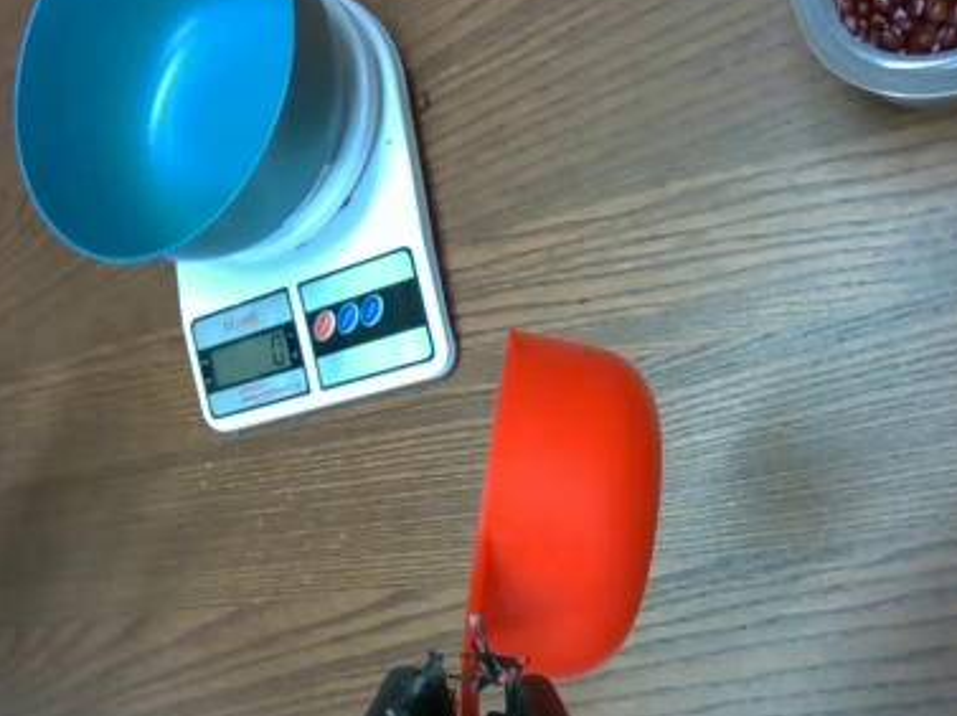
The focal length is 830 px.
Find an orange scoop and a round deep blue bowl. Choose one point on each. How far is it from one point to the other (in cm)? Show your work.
Orange scoop: pixel (572, 470), depth: about 12.4 cm
Round deep blue bowl: pixel (178, 64), depth: about 42.5 cm
Gap in the image plane: about 25.9 cm
Depth gap = 42.5 - 12.4 = 30.1 cm
Distance = sqrt(gap in the image plane^2 + depth gap^2) = sqrt(25.9^2 + 30.1^2) = 39.7 cm
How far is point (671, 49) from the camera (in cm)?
36.2
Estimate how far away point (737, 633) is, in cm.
33.9
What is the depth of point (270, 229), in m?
0.375
